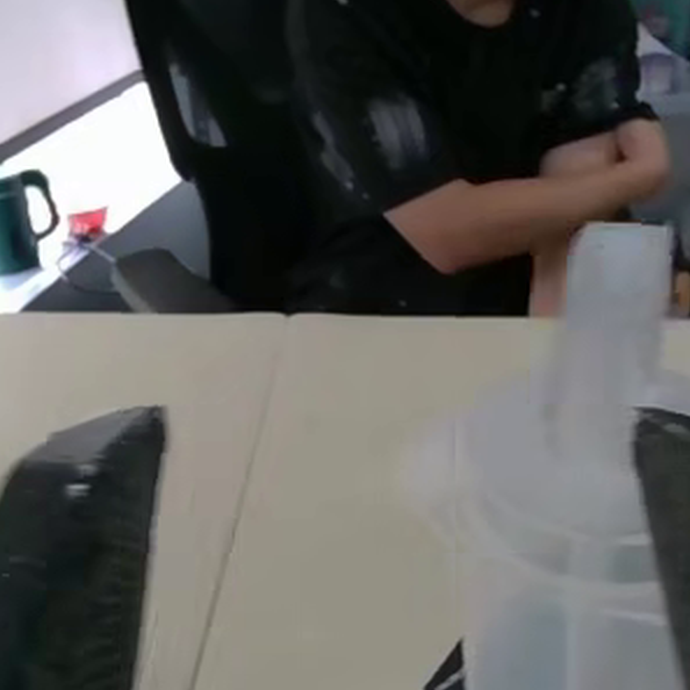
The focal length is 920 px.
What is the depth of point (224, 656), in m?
0.41
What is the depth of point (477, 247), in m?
0.94
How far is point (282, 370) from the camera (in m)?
0.63
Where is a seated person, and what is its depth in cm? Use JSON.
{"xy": [493, 66], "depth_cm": 93.3}
